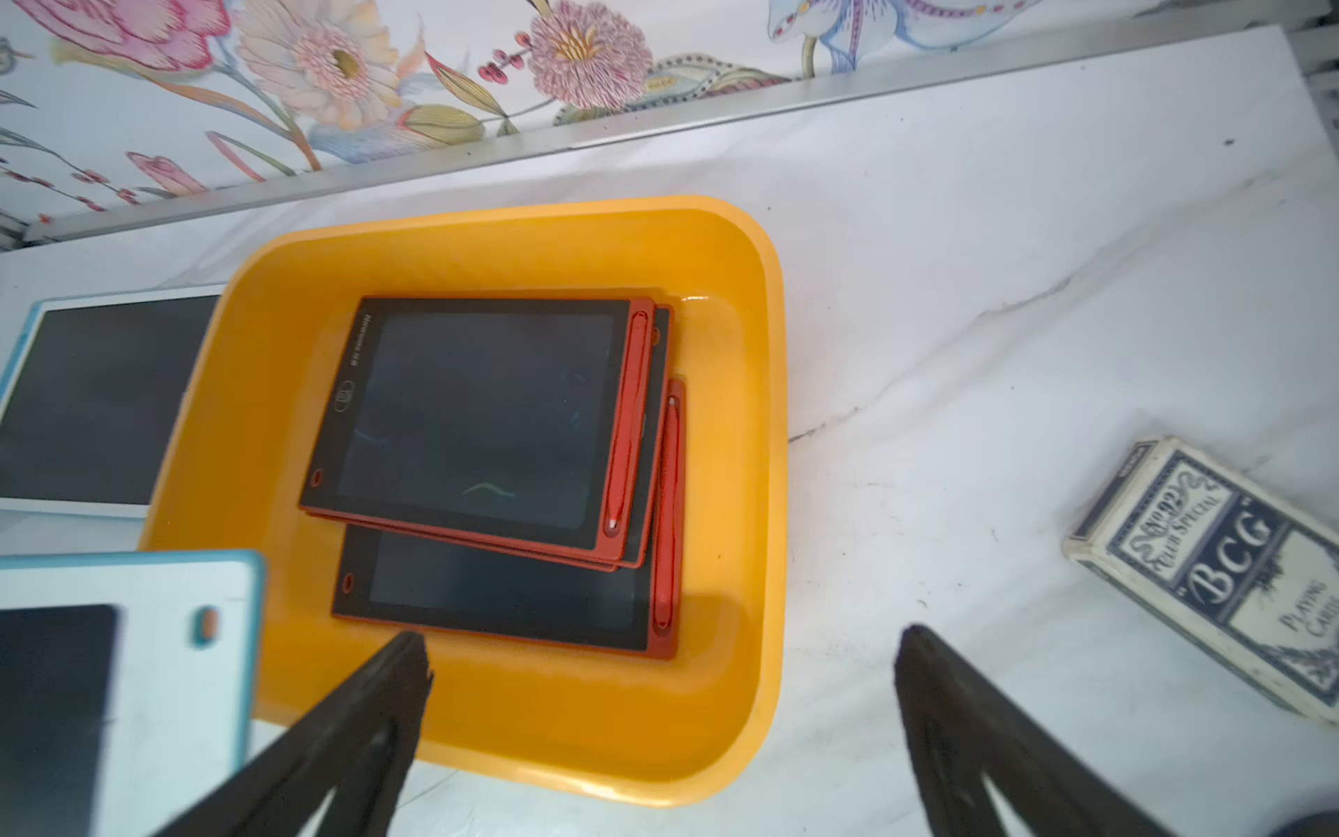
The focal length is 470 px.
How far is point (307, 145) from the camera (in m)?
0.418
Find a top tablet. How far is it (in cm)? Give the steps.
Pixel: (481, 425)
Opposite edges: (460, 541), (493, 299)
Size in pixels = sqrt((493 - 460)^2 + (541 - 299)^2) = 244 px
Actual size: about 14.4 cm
Depth = focal length * actual size / size in pixels = 470 * 14.4 / 244 = 27.7 cm
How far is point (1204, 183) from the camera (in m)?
0.252
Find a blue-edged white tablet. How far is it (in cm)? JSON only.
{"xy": [100, 367], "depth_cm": 41.5}
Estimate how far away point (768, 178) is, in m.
0.312
